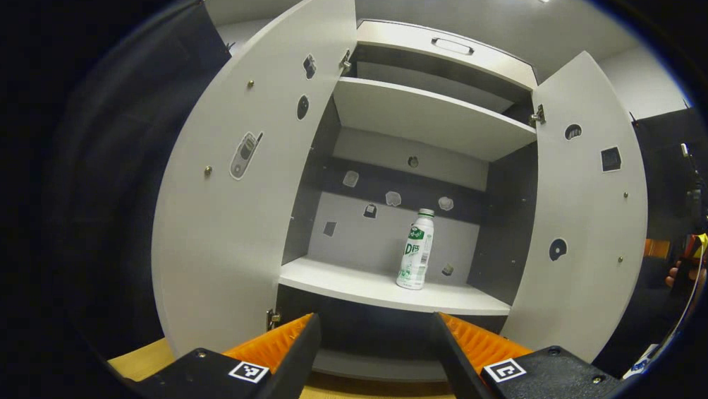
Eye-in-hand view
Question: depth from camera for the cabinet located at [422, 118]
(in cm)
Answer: 50.4 centimeters

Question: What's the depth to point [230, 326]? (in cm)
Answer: 19.3 centimeters

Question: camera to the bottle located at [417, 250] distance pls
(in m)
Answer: 0.458 meters

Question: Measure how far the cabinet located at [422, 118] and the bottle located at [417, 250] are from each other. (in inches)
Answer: 14.0 inches

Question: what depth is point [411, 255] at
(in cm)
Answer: 46.3 centimeters

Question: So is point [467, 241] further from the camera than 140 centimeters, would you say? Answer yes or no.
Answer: no

